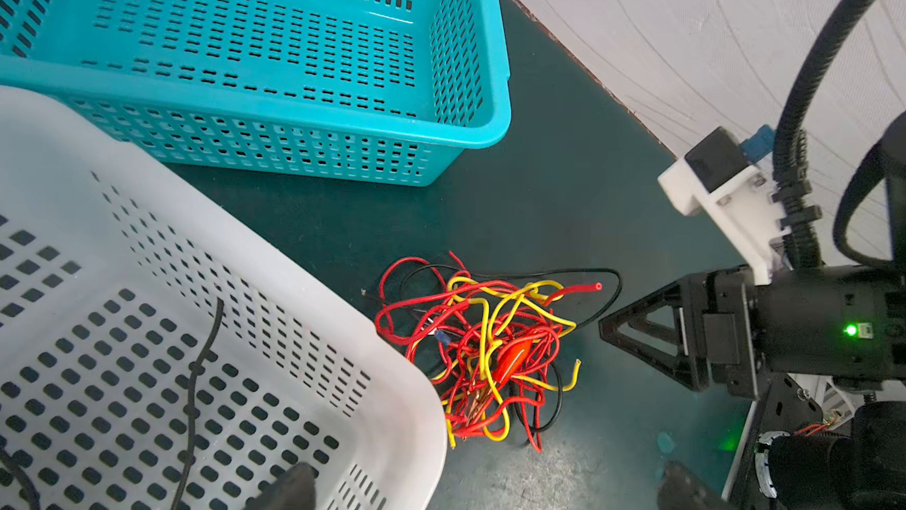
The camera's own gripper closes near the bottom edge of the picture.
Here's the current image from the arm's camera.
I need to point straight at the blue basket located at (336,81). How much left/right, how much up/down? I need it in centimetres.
Left 14.0 cm, then up 10.1 cm.
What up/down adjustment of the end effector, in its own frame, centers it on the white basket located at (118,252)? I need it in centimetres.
Up 0.8 cm.
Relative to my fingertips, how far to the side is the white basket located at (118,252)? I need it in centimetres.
Left 22.7 cm.
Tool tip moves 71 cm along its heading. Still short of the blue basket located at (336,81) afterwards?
No.
